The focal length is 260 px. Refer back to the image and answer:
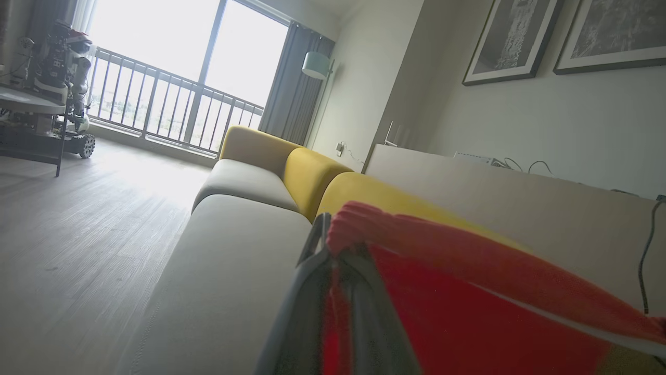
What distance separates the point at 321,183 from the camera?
5.120 ft

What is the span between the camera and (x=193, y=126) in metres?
3.303

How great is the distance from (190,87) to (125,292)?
9.885ft

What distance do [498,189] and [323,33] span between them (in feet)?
10.878

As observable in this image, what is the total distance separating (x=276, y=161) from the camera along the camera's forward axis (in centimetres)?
257.6

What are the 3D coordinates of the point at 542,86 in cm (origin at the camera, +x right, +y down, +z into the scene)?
(92.5, -49.2, 108.4)

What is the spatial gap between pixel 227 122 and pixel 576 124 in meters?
3.490

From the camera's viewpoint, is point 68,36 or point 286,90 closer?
point 68,36

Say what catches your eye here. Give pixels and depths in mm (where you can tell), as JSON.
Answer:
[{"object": "grey sofa seat", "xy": [229, 250], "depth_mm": 763}, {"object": "red garment", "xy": [468, 318]}]

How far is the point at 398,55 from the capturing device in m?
1.738

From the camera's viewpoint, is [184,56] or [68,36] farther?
[184,56]

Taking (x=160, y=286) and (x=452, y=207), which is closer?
(x=160, y=286)

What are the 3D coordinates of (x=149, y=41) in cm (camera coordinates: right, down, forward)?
(-217.2, -185.9, 290.9)

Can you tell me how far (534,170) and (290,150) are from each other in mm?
2047

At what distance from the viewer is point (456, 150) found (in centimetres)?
144.8

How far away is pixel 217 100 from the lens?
3321mm

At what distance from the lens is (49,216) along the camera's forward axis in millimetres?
1180

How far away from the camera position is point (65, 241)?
1.070 meters
